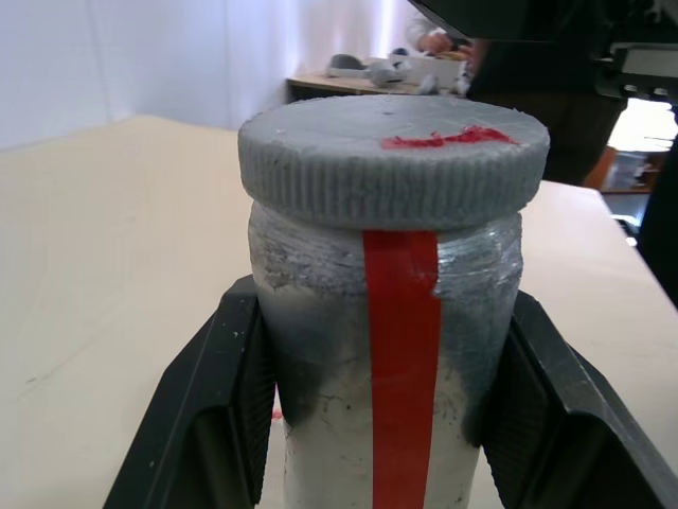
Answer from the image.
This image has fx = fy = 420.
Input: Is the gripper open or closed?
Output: It is partly open, with its jaws closed around a container.
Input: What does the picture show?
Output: A black gripper holds a capped cylindrical container with a vertical red stripe above a pale tabletop, with another table and a person's hand in the background.
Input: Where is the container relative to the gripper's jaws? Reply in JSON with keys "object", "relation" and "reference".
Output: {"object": "container", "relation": "between", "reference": "gripper jaws"}
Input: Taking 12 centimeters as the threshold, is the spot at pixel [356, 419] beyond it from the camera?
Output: nope
